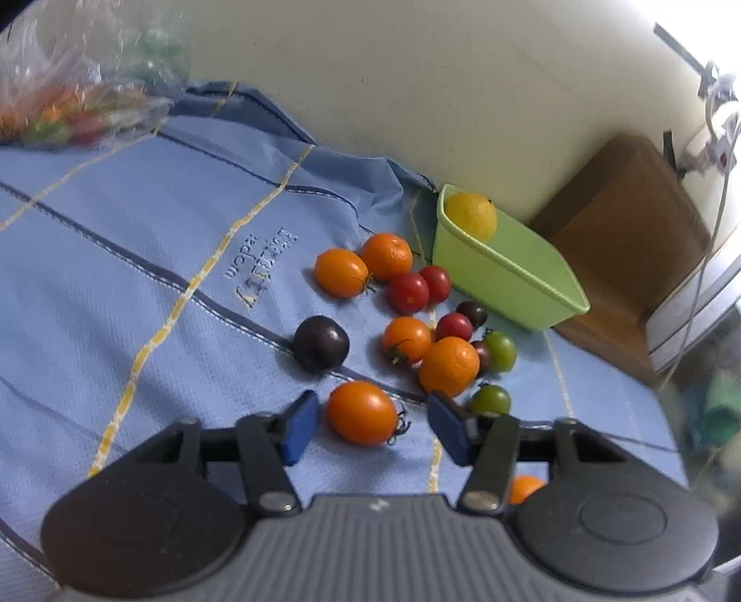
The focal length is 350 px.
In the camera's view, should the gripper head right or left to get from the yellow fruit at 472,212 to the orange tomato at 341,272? left
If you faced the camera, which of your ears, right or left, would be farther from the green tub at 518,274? right
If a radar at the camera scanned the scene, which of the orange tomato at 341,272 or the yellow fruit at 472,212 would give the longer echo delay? the yellow fruit
